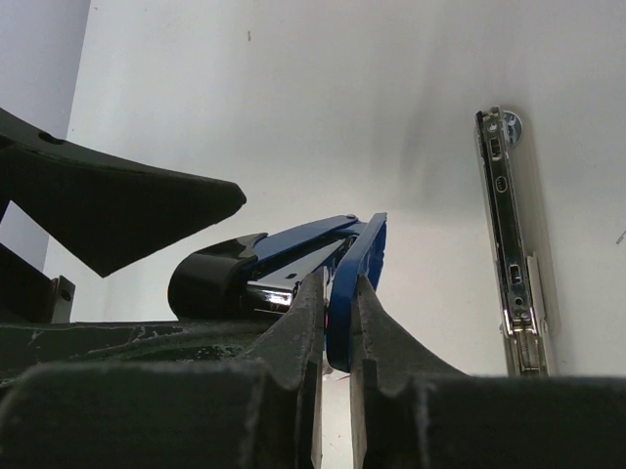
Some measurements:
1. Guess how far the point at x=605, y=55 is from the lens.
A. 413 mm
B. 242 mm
B
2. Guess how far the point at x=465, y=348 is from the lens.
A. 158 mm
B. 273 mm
B
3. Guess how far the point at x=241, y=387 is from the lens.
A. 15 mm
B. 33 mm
B
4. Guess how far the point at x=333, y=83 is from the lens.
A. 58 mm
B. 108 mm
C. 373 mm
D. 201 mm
C
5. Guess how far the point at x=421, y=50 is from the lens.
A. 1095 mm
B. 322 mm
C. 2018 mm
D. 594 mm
B
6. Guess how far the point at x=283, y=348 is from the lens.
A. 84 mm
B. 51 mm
A
